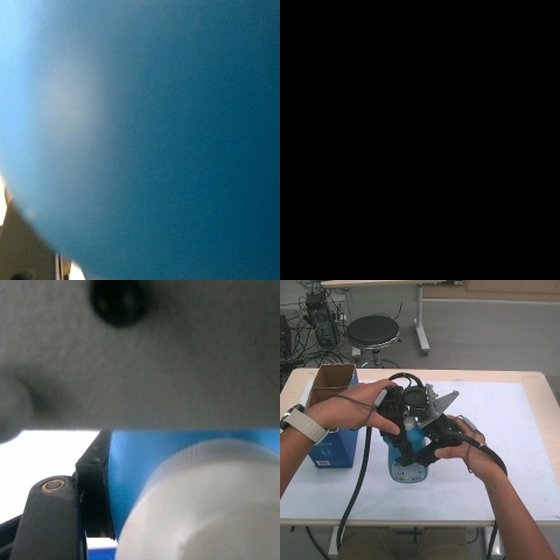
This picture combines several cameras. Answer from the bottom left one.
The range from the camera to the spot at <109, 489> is 3.4 inches.
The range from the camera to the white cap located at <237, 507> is 2.0 inches.
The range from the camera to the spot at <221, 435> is 2.8 inches.
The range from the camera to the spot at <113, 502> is 3.4 inches.
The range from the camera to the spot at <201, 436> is 2.8 inches.
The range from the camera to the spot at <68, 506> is 3.0 inches.
